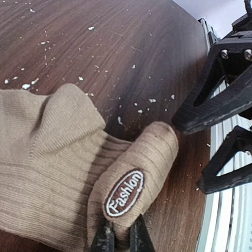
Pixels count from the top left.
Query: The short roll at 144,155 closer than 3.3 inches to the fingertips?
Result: Yes
